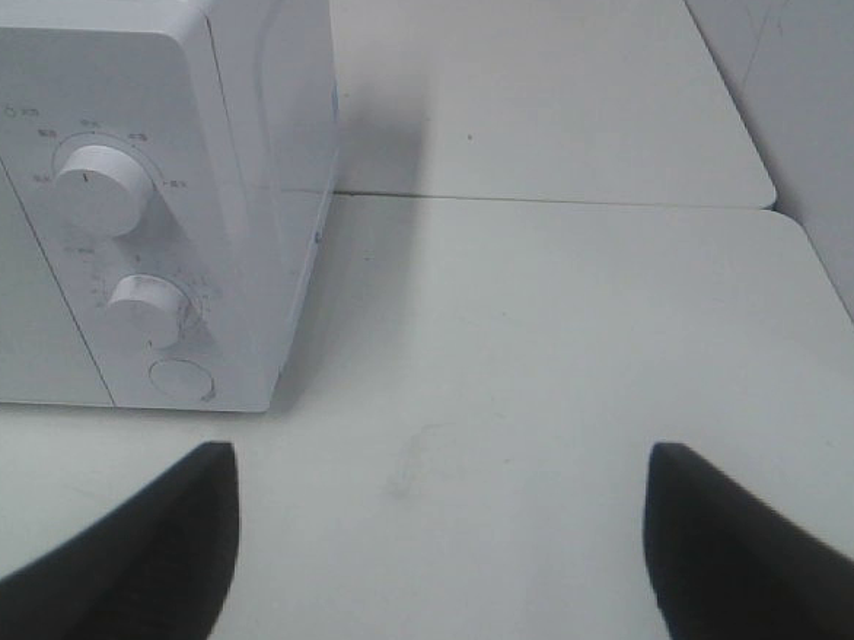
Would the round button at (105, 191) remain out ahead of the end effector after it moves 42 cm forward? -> No
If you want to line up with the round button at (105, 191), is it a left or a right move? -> My answer: left.
